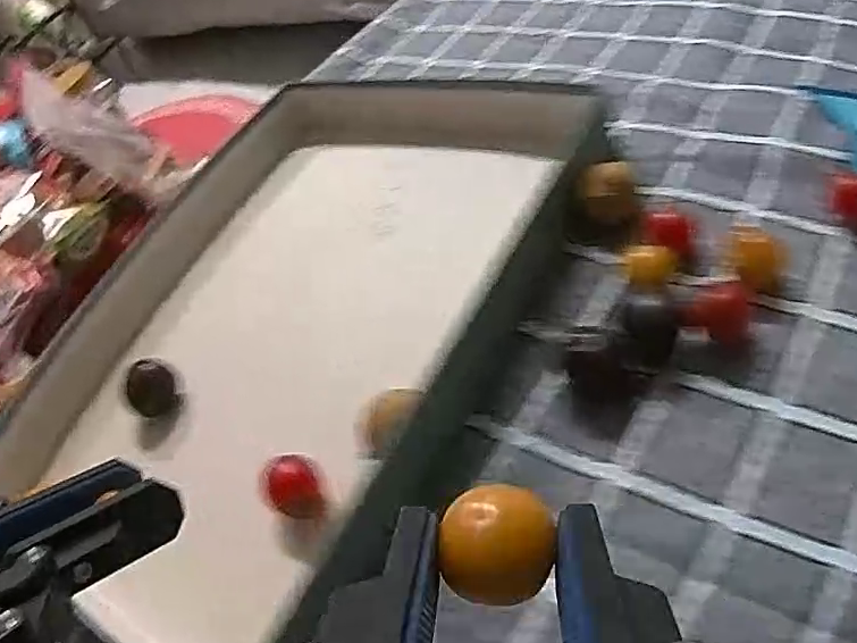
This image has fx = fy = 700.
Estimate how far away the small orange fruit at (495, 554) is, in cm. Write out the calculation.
Real span ≈ 2.1 cm
Endpoints: (493, 605), (500, 484)
Apparent span = sqrt((500 - 493)^2 + (605 - 484)^2) = 121 px
Distance from the camera = focal length * real span / apparent span = 700 * 2.1 / 121 = 12.1 cm
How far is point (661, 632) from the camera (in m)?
0.085
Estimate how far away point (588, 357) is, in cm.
22.6
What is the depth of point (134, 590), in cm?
24.1
